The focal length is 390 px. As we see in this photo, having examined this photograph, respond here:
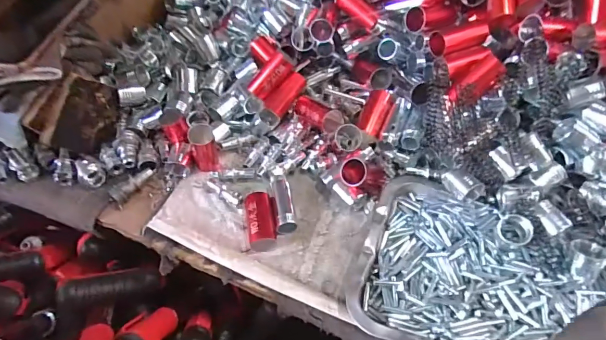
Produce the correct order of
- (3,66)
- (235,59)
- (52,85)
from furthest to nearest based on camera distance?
(235,59) → (52,85) → (3,66)

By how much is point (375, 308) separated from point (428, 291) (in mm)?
51

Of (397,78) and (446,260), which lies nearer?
(446,260)

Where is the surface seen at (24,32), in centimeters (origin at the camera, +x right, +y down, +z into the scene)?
(-39.0, -19.2, 54.3)

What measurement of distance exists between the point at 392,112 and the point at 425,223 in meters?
0.146

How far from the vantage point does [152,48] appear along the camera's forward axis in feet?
1.843

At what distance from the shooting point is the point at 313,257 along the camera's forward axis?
0.414m

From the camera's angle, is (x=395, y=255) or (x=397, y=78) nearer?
(x=395, y=255)

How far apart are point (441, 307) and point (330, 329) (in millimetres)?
107

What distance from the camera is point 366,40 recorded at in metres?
0.513

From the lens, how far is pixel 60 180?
1.492 ft

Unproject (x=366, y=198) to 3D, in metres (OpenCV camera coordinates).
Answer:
(0.073, 0.033, 0.449)

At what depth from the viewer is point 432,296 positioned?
1.177 ft

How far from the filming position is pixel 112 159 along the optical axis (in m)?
0.472

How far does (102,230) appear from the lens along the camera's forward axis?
1.483ft

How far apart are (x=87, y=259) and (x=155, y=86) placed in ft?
0.800

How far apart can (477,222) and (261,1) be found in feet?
1.270

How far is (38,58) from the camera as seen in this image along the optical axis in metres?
0.384

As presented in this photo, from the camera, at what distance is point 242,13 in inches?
21.29

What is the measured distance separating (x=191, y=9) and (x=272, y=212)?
0.370 meters

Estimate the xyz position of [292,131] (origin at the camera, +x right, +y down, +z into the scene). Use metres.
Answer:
(-0.013, -0.049, 0.489)

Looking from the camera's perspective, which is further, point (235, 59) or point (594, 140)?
point (235, 59)

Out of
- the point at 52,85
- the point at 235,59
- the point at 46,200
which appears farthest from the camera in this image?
the point at 235,59
